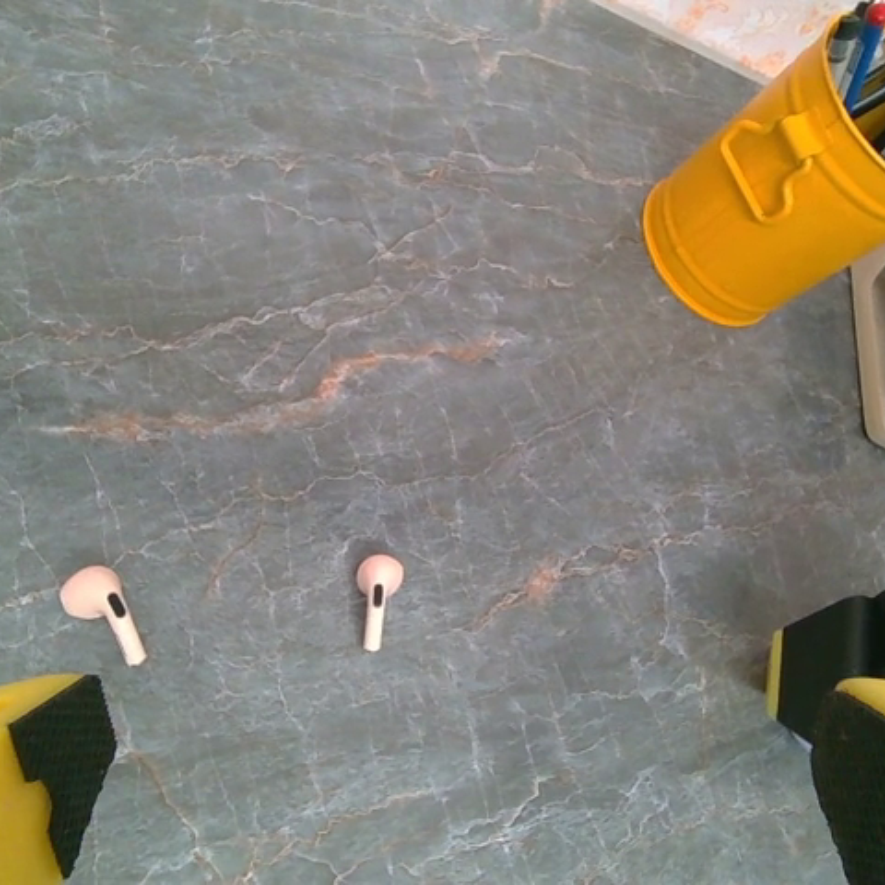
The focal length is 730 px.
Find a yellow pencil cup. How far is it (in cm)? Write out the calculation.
Position in the image: (784, 198)
Opposite edges: (728, 124), (853, 259)
Size in the image = √((853 - 728)² + (259 - 124)²) = 184 px
Physical size ≈ 8.2 cm
Distance from the camera = focal length · physical size / size in the image = 730 · 8.2 / 184 = 32.5 cm
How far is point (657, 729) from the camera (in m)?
0.289
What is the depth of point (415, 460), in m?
0.282
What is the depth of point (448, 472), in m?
0.286
